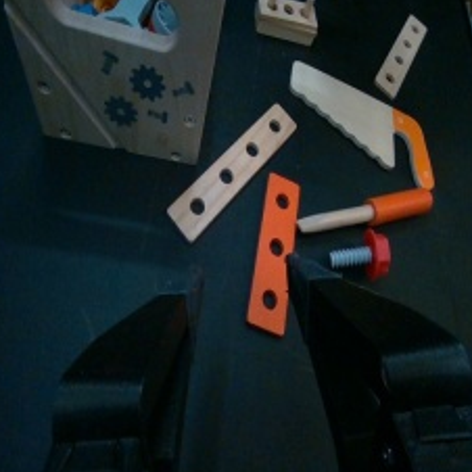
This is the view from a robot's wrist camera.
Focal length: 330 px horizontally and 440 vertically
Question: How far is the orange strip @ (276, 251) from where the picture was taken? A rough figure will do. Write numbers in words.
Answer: twenty-five centimetres

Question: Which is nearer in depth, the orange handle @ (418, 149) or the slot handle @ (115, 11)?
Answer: the slot handle

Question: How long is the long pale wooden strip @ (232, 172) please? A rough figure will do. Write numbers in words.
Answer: thirteen centimetres

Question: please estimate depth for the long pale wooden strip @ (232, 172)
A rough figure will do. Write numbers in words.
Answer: twenty-seven centimetres

